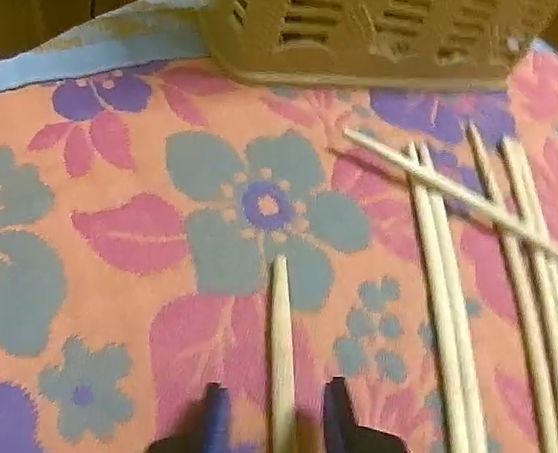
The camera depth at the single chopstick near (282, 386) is 0.131 m.
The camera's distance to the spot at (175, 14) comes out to 0.236 m.
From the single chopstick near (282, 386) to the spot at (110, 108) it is 0.123 m.
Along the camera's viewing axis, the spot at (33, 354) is 0.120 m out.
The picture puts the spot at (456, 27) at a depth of 0.222 m.
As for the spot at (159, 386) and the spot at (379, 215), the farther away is the spot at (379, 215).
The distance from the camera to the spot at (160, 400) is 0.123 m.
